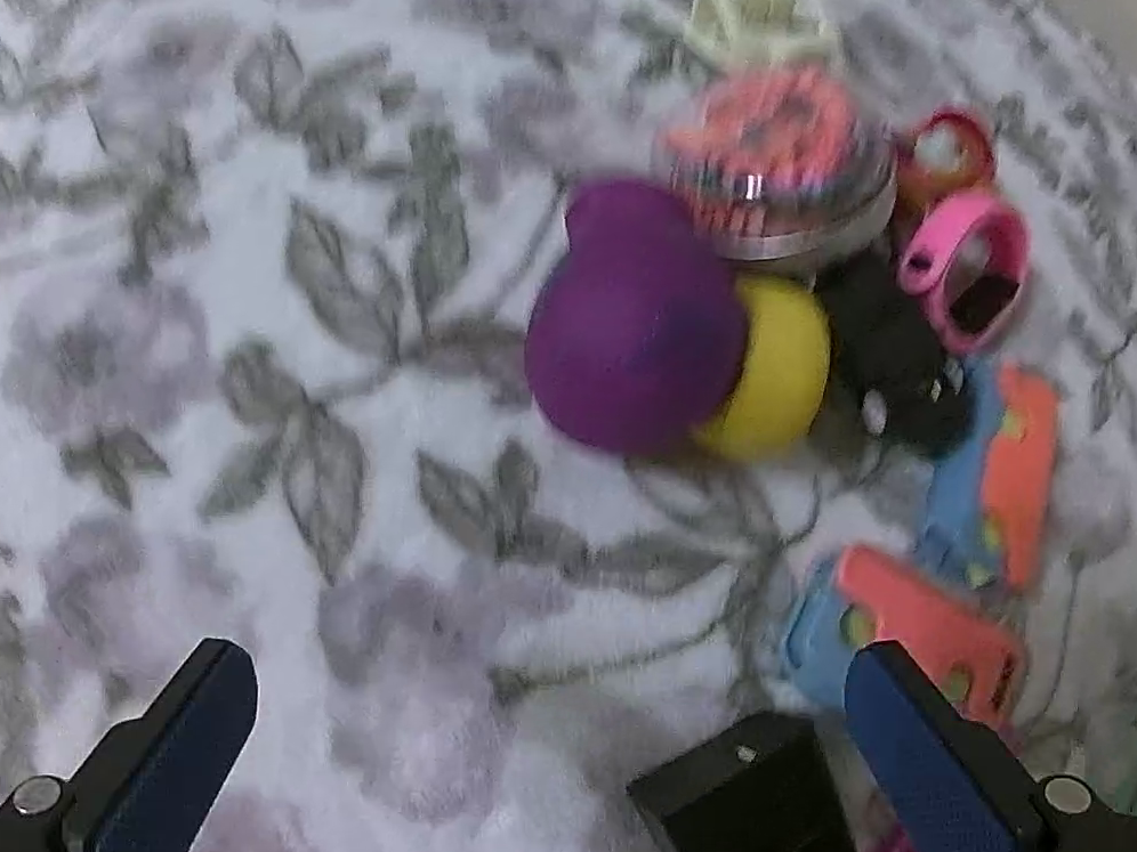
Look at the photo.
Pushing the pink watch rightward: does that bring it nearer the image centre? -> No.
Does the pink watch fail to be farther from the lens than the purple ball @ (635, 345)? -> No.
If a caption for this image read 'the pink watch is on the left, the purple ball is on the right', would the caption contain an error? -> Yes.
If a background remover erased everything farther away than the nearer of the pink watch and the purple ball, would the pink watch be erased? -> Yes.
